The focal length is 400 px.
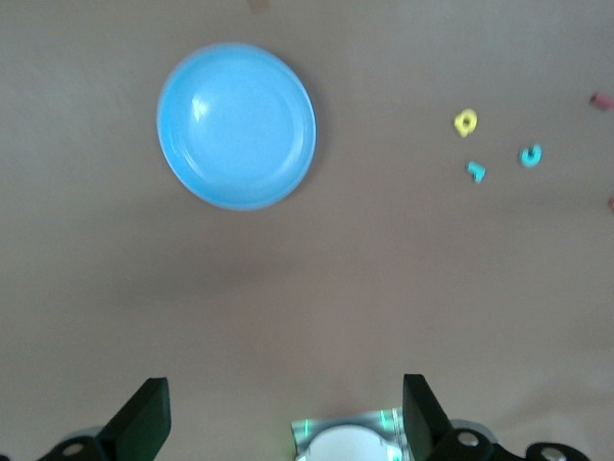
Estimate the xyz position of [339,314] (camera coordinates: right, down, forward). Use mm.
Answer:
(50, 128, 601)

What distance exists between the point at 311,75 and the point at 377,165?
14.2 cm

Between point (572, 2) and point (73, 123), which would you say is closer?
point (572, 2)

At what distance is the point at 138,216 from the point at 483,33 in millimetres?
506

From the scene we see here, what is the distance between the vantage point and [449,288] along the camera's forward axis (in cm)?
58.2

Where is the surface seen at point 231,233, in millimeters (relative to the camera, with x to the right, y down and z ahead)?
(-107, 4, 564)

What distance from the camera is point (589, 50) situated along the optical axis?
47.4 cm

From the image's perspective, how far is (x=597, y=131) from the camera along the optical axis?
504mm

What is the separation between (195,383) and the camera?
0.651 meters

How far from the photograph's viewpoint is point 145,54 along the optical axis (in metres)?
0.491

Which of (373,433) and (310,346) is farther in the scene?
(373,433)

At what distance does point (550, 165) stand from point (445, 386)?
14.85 inches

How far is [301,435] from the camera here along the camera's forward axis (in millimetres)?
682

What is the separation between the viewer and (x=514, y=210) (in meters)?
0.540

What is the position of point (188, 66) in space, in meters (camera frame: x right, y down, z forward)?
(-0.141, -0.195, 0.475)

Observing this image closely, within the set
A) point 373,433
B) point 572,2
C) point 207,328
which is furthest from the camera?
point 373,433

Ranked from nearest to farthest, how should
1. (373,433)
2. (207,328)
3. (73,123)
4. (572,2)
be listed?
(572,2), (73,123), (207,328), (373,433)

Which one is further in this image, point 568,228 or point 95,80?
point 568,228

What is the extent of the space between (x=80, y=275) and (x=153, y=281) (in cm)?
11.1

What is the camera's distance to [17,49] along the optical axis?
0.493 meters

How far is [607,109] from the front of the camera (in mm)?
495

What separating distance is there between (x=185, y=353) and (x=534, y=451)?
60.7 cm

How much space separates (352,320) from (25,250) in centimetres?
49.6
